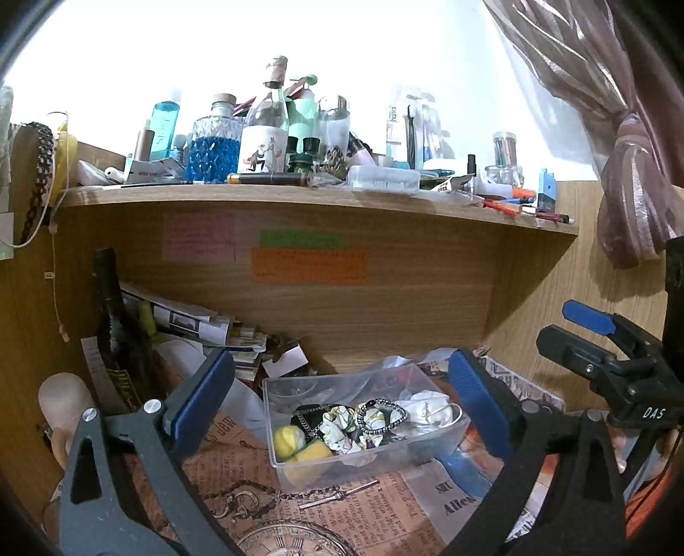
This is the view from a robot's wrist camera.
<question>What depth does the camera see the spot at (556,199) at? Tell me briefly.</question>
<answer>Depth: 348 mm.</answer>
<question>Estimate the distance from the camera to the spot at (491,84). Tell me briefly.</question>
<answer>Its depth is about 453 mm.</answer>
<question>Camera distance of the spot at (221,433)? Tell me briefly.</question>
<answer>The camera is 281 mm from the spot at (221,433).</answer>
<question>Now determine: the spot at (317,177) or the spot at (314,56), which is farther from the camera? Tell me briefly.</question>
<answer>I'd go with the spot at (314,56).</answer>
<question>Where along the depth axis is the spot at (435,433), counting from the camera? Tell me briefly.</question>
<answer>Looks like 268 mm.</answer>
